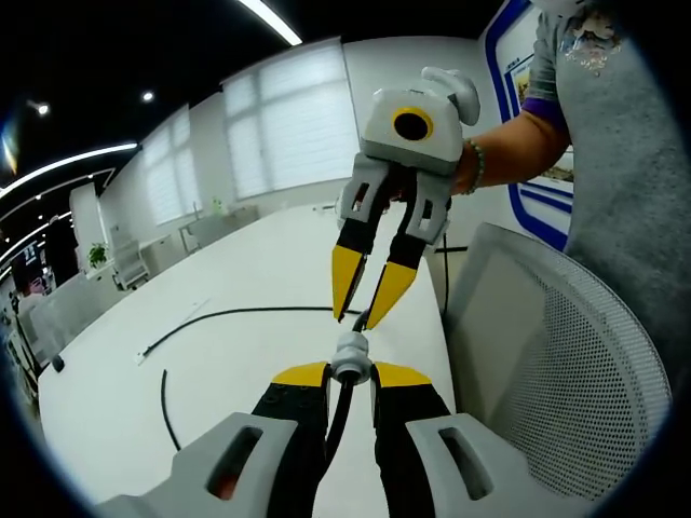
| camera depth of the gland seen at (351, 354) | 4 inches |
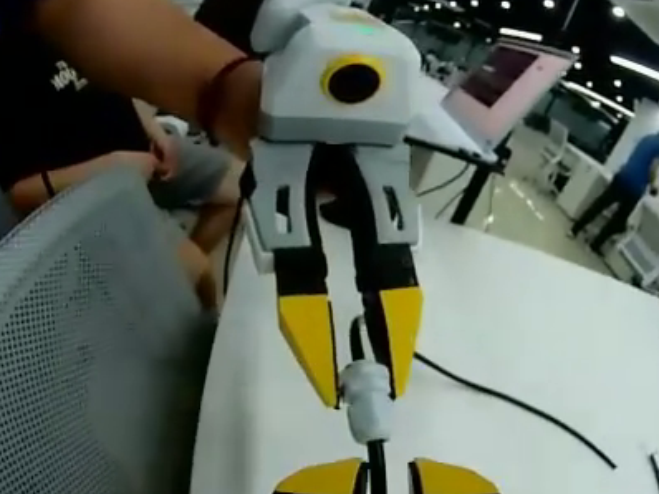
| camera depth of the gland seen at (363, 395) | 5 inches |
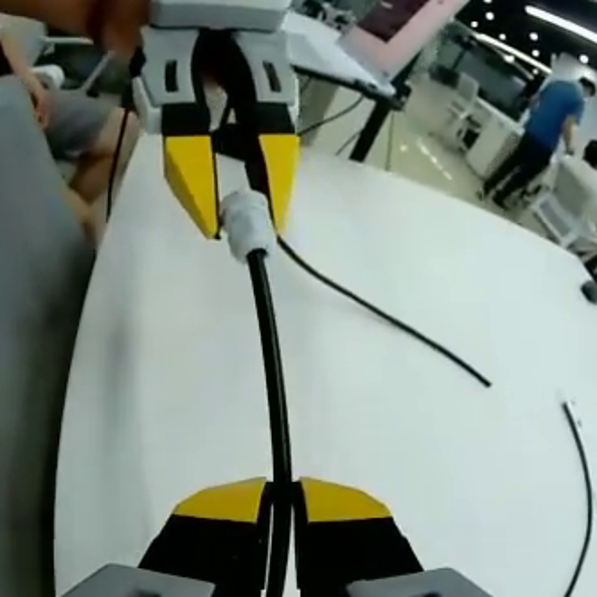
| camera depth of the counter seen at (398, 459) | 11 inches |
